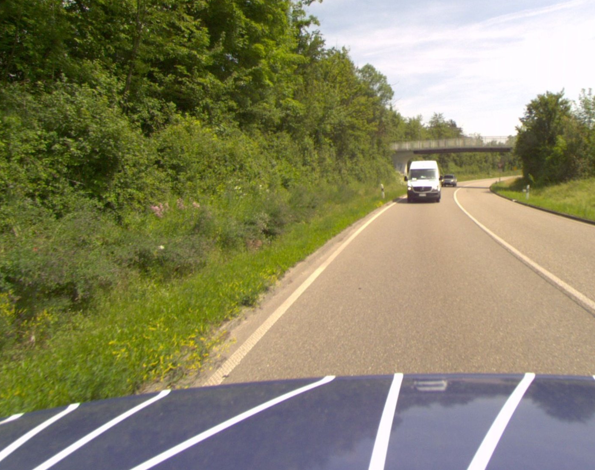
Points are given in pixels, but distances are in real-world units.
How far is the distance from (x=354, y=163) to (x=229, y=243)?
918 inches

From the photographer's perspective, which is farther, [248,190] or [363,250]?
[248,190]

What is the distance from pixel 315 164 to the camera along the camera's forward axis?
22.2 m

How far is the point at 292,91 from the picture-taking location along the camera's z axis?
24.7 m

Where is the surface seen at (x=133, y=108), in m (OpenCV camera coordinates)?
(-4.34, -3.59, 11.99)

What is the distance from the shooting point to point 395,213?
55.4 ft

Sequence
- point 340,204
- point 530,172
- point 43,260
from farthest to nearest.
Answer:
point 530,172 > point 340,204 > point 43,260

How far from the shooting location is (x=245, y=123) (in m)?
16.7

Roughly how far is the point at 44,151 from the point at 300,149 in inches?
573

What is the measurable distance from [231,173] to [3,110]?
5526 mm

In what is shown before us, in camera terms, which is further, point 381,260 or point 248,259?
point 248,259

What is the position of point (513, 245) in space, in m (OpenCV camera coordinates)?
(5.03, 0.31, 8.26)

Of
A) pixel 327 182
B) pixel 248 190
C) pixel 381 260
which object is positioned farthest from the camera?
pixel 327 182

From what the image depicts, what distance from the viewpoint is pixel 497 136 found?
46242mm

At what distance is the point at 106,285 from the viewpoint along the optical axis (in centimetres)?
581

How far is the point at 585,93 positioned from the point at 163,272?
31024 millimetres

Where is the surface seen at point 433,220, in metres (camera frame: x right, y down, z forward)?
(5.01, -0.48, 13.59)

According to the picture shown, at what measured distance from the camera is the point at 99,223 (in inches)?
314

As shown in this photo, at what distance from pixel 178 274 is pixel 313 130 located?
67.4 feet

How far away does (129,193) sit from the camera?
8.77m

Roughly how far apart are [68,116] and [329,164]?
17.6 metres

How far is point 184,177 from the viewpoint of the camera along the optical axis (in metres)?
10.4

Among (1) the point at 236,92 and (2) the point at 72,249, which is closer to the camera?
(2) the point at 72,249
